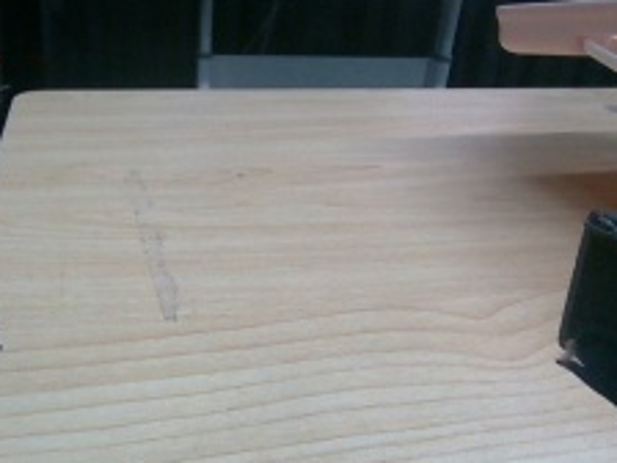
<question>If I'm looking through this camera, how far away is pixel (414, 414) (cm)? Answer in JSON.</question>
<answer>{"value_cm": 18.7}</answer>
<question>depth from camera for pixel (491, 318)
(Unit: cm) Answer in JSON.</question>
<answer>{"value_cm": 23.8}</answer>
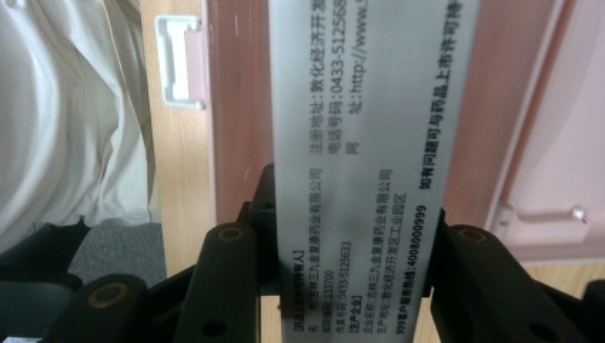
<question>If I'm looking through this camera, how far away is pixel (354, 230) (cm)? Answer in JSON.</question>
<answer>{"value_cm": 6.8}</answer>
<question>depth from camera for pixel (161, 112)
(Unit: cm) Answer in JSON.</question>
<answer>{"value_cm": 21.8}</answer>
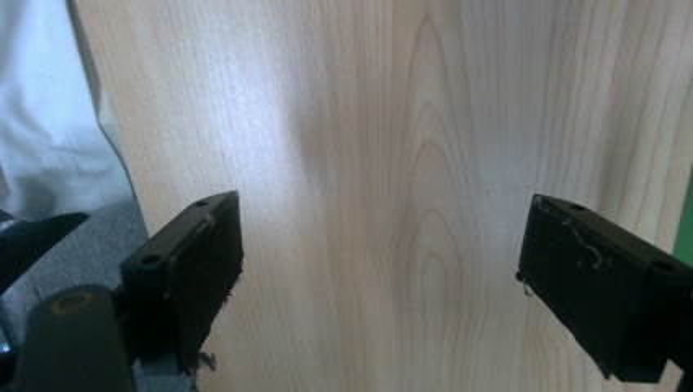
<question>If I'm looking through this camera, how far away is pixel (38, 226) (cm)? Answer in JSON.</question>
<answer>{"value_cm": 32.4}</answer>
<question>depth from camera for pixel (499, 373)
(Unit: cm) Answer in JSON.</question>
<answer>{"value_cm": 18.6}</answer>
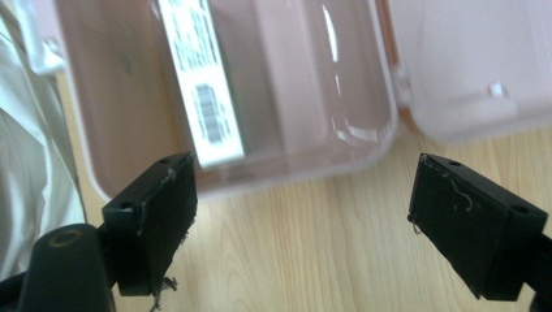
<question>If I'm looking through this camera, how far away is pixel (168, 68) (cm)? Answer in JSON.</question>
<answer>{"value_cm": 25.7}</answer>
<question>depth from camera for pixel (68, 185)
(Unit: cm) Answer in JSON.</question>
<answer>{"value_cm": 29.9}</answer>
